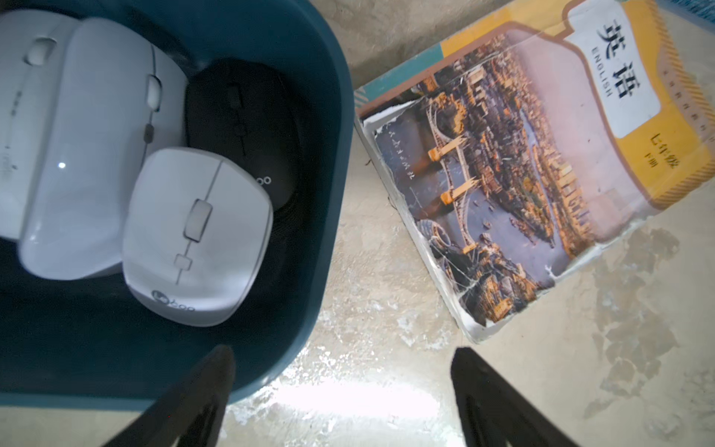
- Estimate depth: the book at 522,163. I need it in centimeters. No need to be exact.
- The camera is 18 cm from the book at 522,163.
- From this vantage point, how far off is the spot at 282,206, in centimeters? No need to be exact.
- Around 13 cm.
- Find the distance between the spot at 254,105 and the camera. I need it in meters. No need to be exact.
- The camera is 0.14 m from the spot at 254,105.
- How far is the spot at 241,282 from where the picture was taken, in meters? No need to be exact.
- It's about 0.11 m away.
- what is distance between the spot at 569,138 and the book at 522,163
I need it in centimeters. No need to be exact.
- I get 4 cm.
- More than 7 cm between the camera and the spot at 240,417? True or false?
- True
